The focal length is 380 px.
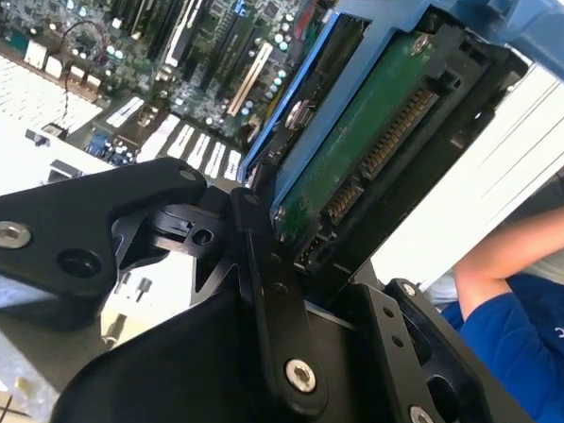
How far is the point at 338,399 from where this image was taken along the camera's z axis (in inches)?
2.96

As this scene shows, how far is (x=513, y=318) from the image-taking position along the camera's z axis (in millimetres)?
726

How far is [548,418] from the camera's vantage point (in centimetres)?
65.8

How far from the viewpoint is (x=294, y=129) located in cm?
14.7

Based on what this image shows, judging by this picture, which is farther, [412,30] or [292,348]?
[412,30]

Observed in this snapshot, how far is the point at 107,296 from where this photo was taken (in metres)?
0.07

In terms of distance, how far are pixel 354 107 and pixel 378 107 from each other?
1.2 cm

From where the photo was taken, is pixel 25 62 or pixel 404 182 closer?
pixel 404 182

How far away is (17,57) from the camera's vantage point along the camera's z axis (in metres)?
0.38

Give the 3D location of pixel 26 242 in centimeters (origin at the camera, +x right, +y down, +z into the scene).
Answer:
(-4.5, 0.5, 6.5)

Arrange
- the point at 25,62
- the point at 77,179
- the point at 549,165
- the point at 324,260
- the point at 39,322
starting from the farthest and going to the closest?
1. the point at 549,165
2. the point at 25,62
3. the point at 324,260
4. the point at 77,179
5. the point at 39,322

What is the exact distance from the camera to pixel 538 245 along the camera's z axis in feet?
2.29

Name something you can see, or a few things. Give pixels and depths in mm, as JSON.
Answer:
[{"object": "disk", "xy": [373, 145], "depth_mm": 95}]

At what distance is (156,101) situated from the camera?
43.1 centimetres

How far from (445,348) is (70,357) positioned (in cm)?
9.0

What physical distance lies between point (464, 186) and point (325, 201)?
1.633 feet

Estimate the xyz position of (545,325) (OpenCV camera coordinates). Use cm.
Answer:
(52.5, 22.7, 74.6)

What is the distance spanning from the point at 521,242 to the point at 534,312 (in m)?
0.19
